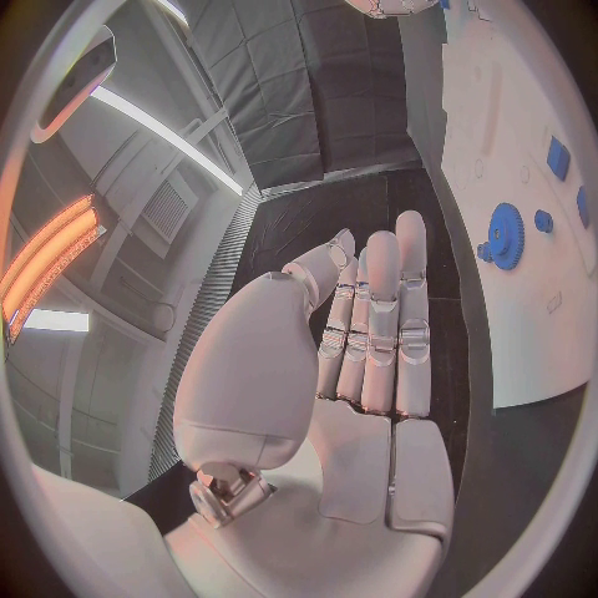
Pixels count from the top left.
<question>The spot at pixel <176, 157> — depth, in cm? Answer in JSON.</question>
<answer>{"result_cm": 113}</answer>
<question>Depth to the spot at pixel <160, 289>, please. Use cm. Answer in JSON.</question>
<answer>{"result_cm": 142}</answer>
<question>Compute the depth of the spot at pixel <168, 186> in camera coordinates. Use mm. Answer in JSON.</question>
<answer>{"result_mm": 1350}</answer>
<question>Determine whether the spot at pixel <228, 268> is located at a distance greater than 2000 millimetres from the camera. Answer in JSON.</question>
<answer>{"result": false}</answer>
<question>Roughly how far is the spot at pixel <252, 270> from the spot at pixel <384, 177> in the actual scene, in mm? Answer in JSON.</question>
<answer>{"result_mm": 974}</answer>
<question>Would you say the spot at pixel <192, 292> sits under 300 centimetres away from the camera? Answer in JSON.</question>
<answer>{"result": true}</answer>
